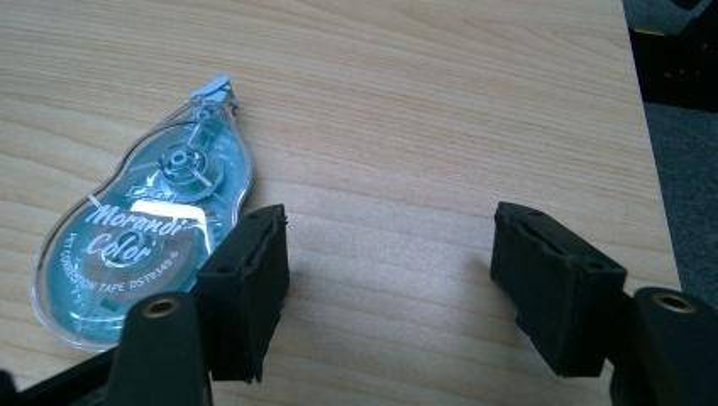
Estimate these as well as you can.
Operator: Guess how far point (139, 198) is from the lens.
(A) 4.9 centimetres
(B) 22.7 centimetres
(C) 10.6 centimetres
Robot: C
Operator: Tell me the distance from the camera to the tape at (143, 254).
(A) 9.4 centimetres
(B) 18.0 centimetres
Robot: A
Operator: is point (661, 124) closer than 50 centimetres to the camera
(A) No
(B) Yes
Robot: A
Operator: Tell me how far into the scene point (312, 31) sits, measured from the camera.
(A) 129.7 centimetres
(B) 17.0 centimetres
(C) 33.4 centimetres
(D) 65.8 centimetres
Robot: B
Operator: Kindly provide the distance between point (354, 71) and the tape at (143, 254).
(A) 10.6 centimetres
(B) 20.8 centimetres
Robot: A
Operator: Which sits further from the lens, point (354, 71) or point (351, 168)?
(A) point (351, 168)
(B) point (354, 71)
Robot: B
